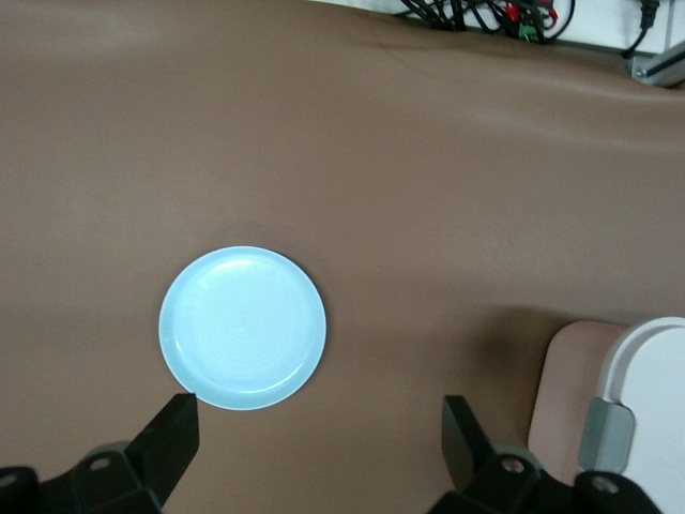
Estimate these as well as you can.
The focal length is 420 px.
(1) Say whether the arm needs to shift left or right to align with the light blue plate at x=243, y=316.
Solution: left
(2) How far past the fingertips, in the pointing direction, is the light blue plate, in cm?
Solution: roughly 31.4 cm
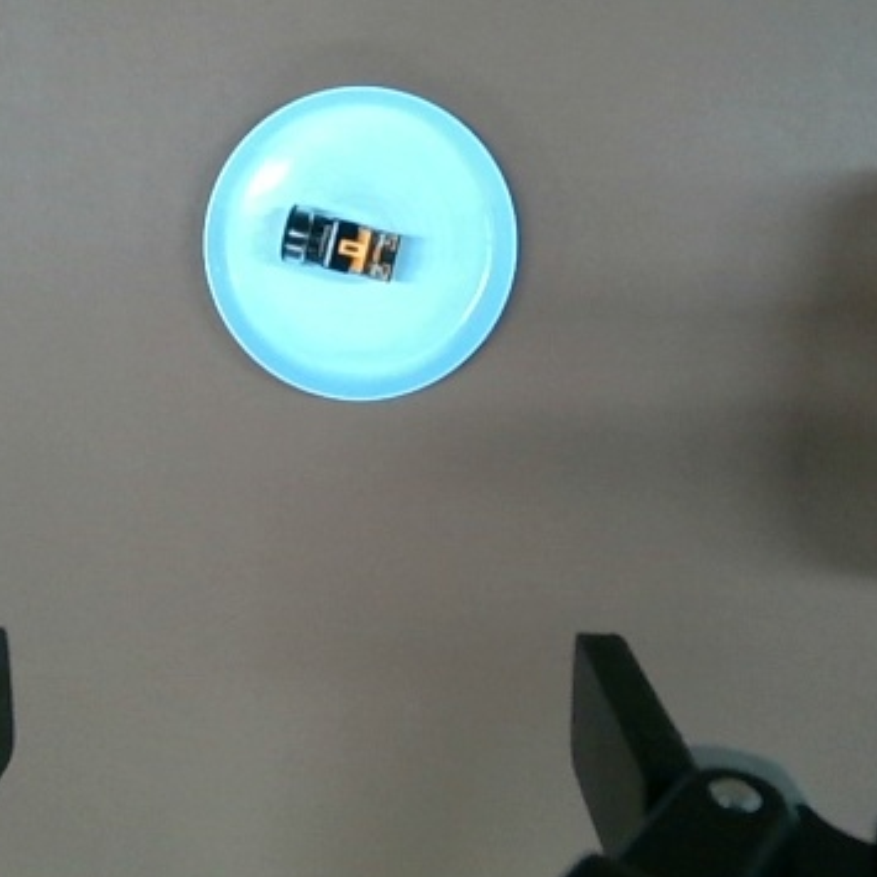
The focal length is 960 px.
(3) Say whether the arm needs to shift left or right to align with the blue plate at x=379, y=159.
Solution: right
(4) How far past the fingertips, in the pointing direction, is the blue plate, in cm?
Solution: roughly 42.4 cm
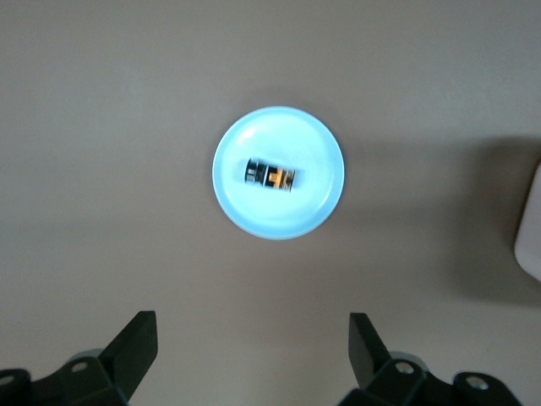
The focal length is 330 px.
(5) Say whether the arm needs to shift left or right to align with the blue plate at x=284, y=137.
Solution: right
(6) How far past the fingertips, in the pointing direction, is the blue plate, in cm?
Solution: roughly 31.2 cm
